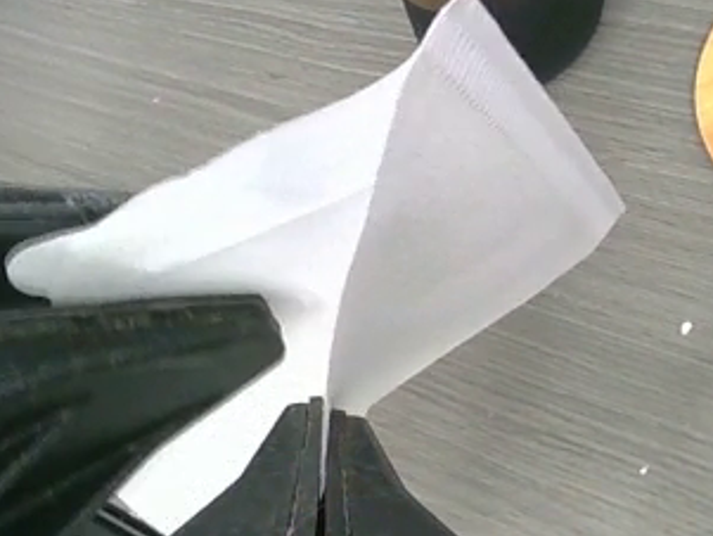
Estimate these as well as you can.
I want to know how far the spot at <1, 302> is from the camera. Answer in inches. Approximately 6.0 in.
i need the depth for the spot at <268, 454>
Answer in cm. Approximately 11.8 cm.
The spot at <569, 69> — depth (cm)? Approximately 43.2 cm.
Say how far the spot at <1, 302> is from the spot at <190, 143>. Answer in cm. Approximately 37.3 cm.
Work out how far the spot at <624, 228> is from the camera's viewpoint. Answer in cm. Approximately 40.8 cm.
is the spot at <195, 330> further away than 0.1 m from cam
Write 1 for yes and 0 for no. 1
